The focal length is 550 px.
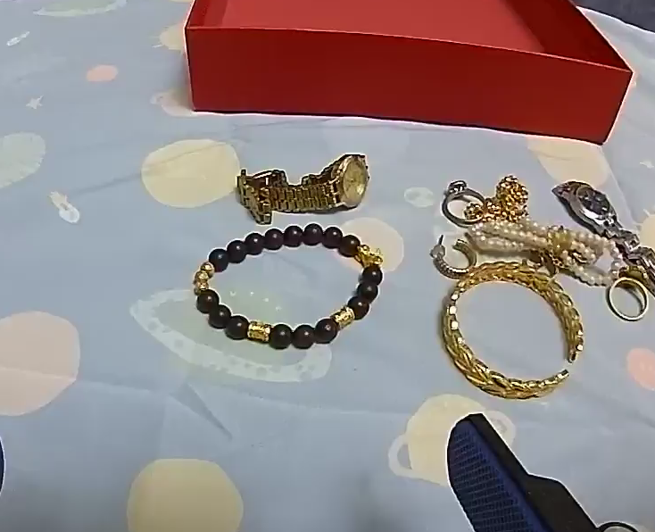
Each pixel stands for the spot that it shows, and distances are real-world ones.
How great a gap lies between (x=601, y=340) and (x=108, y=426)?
0.622 feet

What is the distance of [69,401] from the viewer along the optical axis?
0.169m

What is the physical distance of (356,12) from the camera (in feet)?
1.241

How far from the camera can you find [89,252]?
21.3 centimetres

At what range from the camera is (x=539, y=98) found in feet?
0.905

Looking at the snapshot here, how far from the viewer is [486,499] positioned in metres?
0.097

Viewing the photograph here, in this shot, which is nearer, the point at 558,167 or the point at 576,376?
the point at 576,376

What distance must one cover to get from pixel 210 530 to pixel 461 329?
0.376ft

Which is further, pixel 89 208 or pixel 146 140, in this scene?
pixel 146 140

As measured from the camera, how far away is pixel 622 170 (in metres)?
0.283

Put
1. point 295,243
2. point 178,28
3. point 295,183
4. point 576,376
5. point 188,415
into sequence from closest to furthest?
point 188,415 < point 576,376 < point 295,243 < point 295,183 < point 178,28

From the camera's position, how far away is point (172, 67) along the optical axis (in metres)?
0.311

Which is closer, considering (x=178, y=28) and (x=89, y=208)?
(x=89, y=208)

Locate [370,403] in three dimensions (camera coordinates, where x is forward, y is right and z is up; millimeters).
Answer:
(181, 15, -45)

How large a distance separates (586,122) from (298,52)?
168 mm

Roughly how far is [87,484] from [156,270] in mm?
90

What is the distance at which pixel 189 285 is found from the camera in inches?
8.13

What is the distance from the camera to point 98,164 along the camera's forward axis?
248 mm

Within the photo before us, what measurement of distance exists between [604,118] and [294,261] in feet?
0.668

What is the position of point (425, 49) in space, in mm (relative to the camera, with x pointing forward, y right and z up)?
(256, 51, 105)

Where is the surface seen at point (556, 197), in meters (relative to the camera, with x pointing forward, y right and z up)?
(0.261, 0.116, 0.034)

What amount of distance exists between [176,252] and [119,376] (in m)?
0.060

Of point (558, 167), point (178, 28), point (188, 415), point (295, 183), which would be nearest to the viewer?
point (188, 415)
